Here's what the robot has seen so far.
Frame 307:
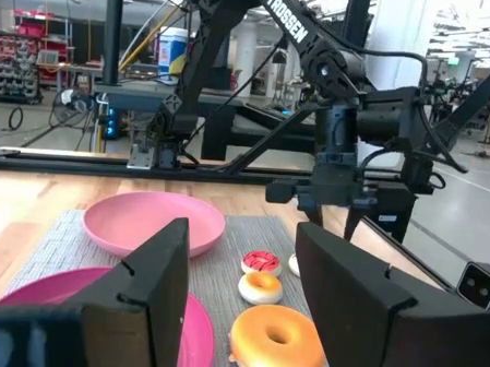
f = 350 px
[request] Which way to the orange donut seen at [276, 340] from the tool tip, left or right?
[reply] Relative to the end effector, the orange donut seen at [276, 340] falls on the right.
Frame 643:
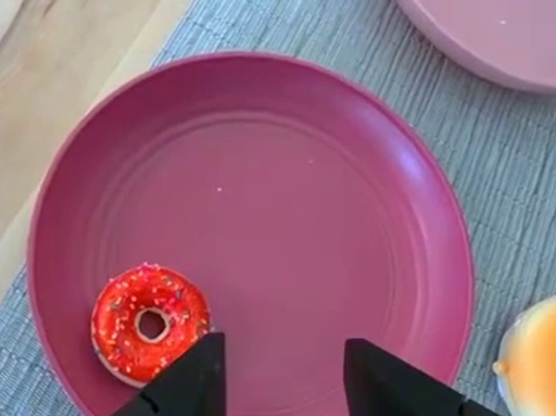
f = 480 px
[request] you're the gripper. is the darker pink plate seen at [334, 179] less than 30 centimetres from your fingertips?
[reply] yes
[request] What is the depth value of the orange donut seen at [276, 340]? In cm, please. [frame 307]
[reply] Relative to the camera, the orange donut seen at [276, 340] sits at a depth of 30.6 centimetres.
